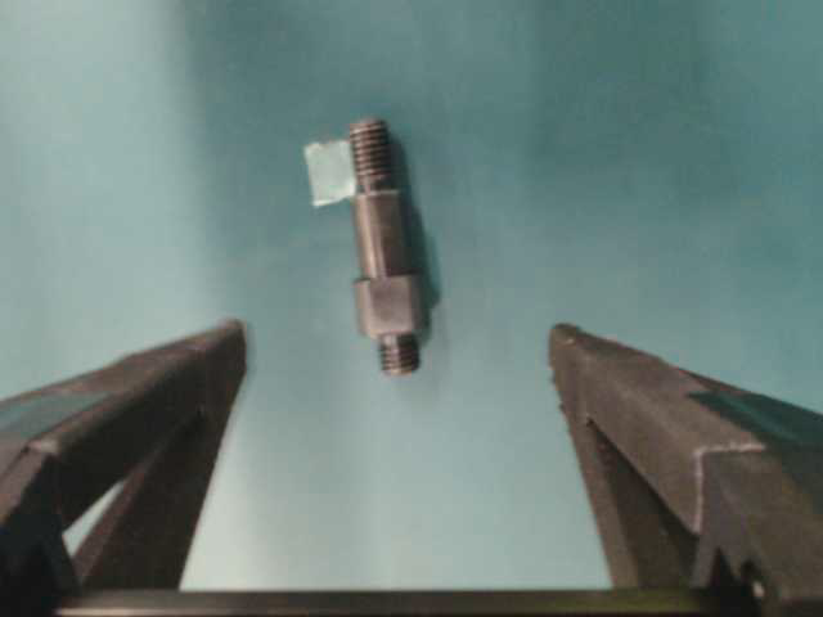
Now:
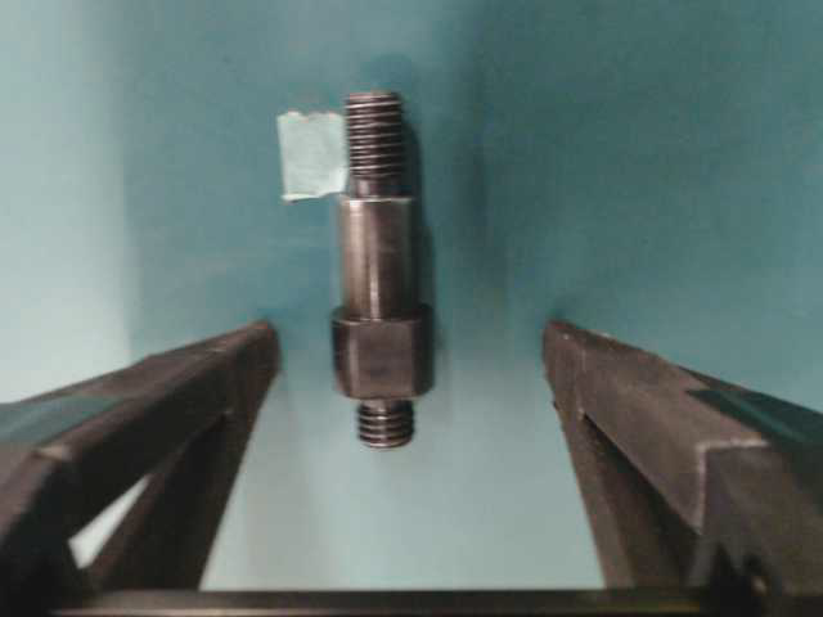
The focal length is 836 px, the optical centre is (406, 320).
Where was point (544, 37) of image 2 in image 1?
[480, 74]
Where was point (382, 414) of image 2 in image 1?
[395, 347]
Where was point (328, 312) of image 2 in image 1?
[352, 279]
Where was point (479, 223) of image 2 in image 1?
[450, 206]
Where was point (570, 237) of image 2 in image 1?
[517, 210]
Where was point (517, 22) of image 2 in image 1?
[460, 66]
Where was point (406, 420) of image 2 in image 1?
[412, 352]
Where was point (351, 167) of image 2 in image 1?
[357, 175]
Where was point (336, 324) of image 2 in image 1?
[355, 286]
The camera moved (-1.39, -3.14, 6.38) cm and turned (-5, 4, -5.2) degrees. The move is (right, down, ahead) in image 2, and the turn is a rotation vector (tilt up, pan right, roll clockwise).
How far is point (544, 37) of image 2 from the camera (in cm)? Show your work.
Same point in image 1: (480, 74)
Lens distortion: small
Without the rotation = (480, 74) rotated by (5, -4, 5.2) degrees = (449, -1)
Disparity in x = 449 - 544 = -95 px
Pixels from centre = 449 - 406 = 43 px
Depth = (focal length * move right - pixels from centre * move ahead) / disparity = (836 * (-1.39) - 43 * 6.38) / (-95) = (-1162.04 - 274.34) / (-95) = -1436.38 / (-95) = 15.1 cm
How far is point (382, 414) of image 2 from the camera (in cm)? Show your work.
Same point in image 1: (395, 347)
Lens distortion: small
Without the rotation = (395, 347) rotated by (5, -4, 5.2) degrees = (337, 270)
Disparity in y = 270 - 414 = -144 px
Pixels from centre = 270 - 320 = -50 px
Depth = (focal length * move down - pixels from centre * move ahead) / disparity = (836 * (-3.14) - (-50) * 6.38) / (-144) = (-2625.04 - (-319)) / (-144) = -2306.04 / (-144) = 16.0 cm
